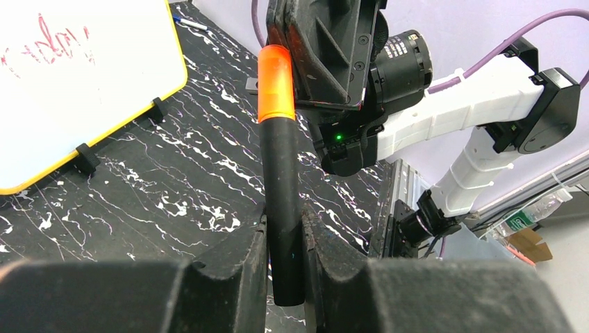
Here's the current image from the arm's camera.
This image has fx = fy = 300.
The spot at column 66, row 241 appears at a camera distance of 32.6 centimeters.
From the lens, the spot at column 471, row 316 is about 3.0 centimeters away.
Along the camera's viewing axis, the spot at column 28, row 40 is 30.6 centimeters out.
Measured from the camera, the spot at column 71, row 188 is 36.2 centimeters away.
